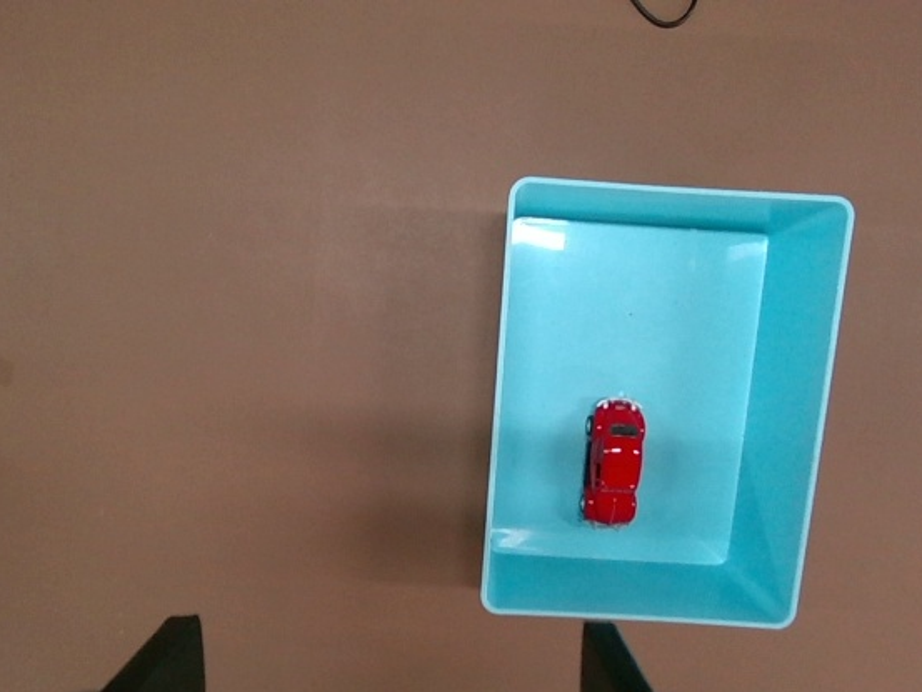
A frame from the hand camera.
Q: Quick sanity check: is the toy at pixel (616, 424) closer than 0.3 meters to the end effector tips? Write 1 for yes and 0 for no.
A: 0
